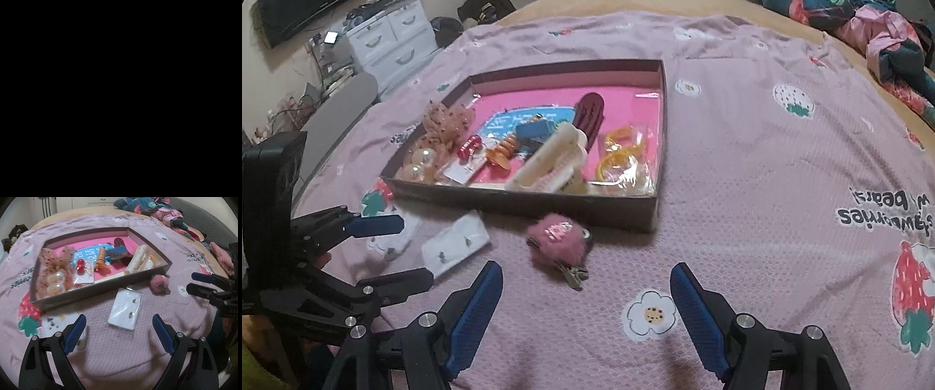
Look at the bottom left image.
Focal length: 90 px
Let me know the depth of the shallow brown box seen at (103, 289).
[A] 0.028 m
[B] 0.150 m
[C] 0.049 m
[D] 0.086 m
B

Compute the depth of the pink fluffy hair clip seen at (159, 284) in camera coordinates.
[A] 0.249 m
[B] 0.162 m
B

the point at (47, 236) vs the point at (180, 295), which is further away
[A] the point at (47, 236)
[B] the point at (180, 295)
A

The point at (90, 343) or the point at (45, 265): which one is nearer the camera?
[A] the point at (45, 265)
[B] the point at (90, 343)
B

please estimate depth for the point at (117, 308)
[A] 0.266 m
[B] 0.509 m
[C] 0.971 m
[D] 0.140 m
D

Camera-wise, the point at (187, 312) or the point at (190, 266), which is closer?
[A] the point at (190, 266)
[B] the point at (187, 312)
B

